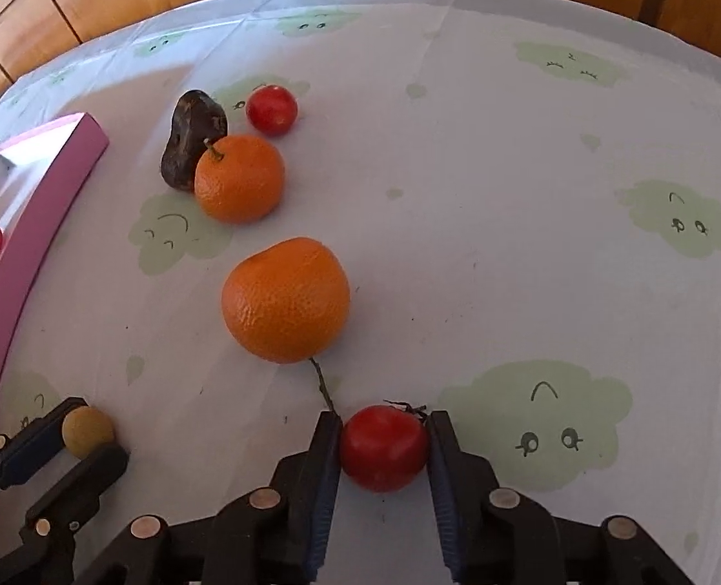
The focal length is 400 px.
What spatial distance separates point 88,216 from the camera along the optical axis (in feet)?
0.653

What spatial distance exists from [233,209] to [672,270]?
7.29 inches

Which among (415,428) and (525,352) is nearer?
(415,428)

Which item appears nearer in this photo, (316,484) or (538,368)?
(316,484)

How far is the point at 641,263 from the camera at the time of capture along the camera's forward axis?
132 mm

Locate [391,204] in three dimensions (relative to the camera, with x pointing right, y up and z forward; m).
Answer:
(0.013, 0.037, 0.162)

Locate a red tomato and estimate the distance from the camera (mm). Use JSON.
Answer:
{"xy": [384, 449], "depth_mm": 101}

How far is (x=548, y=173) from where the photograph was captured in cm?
15.7

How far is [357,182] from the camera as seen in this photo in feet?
0.558

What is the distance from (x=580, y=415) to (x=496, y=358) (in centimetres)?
3.6

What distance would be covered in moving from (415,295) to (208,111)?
0.127m

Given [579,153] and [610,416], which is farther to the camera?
[579,153]

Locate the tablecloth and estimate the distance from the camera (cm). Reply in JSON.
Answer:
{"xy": [585, 228], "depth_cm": 14.3}

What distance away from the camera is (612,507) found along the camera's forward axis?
98mm

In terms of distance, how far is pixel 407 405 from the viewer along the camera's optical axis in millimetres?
125

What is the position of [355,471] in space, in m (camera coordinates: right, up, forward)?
(-0.002, -0.050, 0.104)

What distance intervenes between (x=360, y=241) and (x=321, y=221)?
0.81 inches

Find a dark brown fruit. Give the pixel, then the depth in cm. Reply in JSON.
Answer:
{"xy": [192, 138], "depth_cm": 16.0}

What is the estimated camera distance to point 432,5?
0.236 metres

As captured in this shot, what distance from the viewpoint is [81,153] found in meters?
0.203
